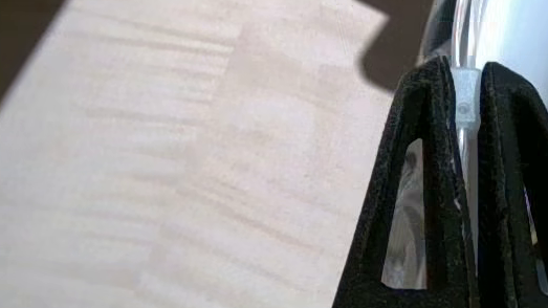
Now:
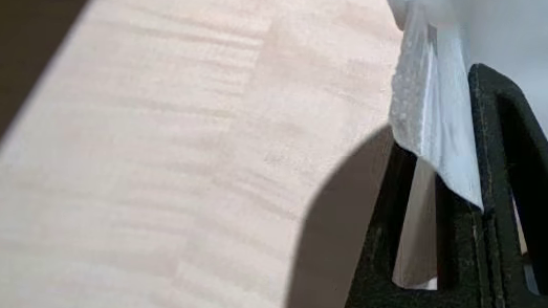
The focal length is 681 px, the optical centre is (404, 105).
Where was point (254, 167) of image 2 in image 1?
[220, 175]
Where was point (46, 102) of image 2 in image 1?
[14, 114]
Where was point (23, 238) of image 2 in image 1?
out of view
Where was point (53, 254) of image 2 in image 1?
[17, 266]
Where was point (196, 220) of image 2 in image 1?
[160, 230]
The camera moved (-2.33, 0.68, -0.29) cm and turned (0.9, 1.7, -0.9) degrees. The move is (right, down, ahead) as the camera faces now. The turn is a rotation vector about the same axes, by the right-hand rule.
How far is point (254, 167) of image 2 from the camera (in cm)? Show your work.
Match in image 1: (220, 175)
Lens distortion: small
Without the rotation = (220, 175) rotated by (-0.9, -1.7, 0.9) degrees = (197, 183)
Shift in x = 197 - 254 = -57 px
Pixels from centre = 197 - 404 = -207 px
Depth = (focal length × move right - pixels from centre × move ahead) / shift = (681 × (-2.33) - (-207) × (-0.29)) / (-57) = (-1586.73 - 60.03) / (-57) = -1646.76 / (-57) = 28.9 cm
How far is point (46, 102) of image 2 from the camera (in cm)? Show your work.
Match in image 1: (14, 114)
Lens distortion: small
Without the rotation = (14, 114) rotated by (-0.9, -1.7, 0.9) degrees = (-14, 119)
Shift in x = -14 - 46 = -60 px
Pixels from centre = -14 - 404 = -418 px
Depth = (focal length × move right - pixels from centre × move ahead) / shift = (681 × (-2.33) - (-418) × (-0.29)) / (-60) = (-1586.73 - 121.22) / (-60) = -1707.95 / (-60) = 28.5 cm
